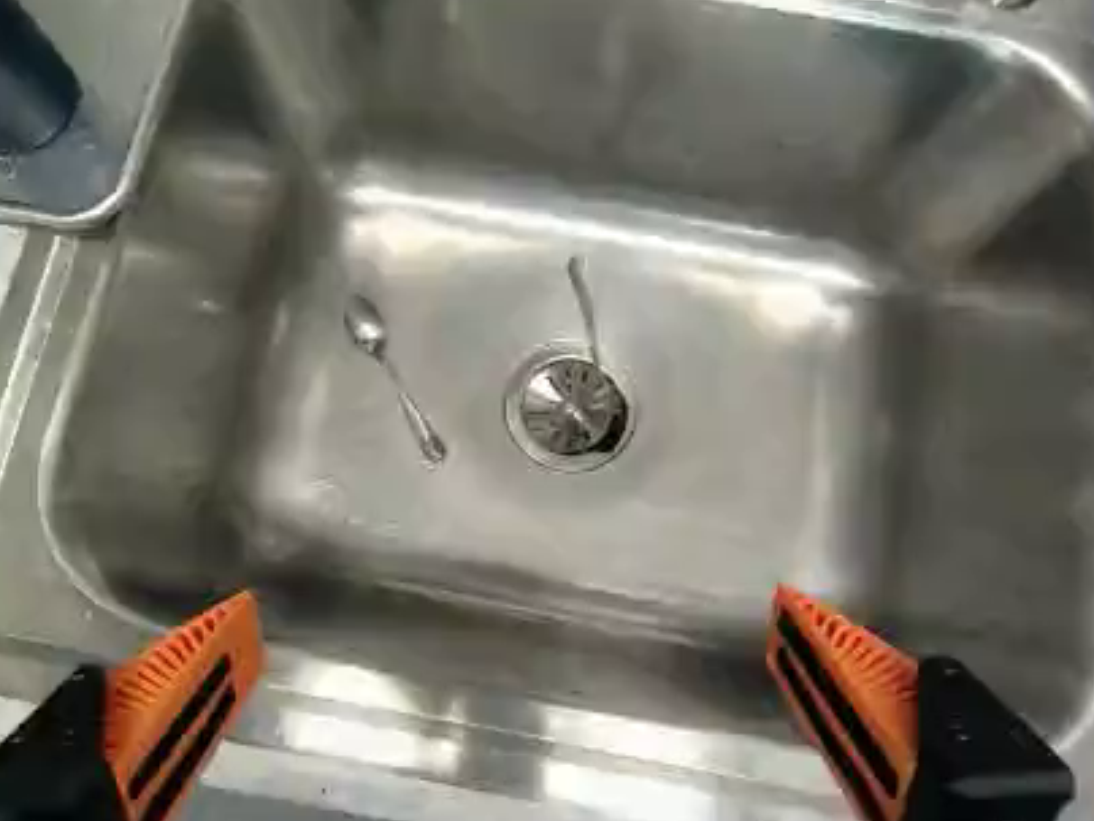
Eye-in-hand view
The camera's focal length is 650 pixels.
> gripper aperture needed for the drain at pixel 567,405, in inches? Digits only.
4.3
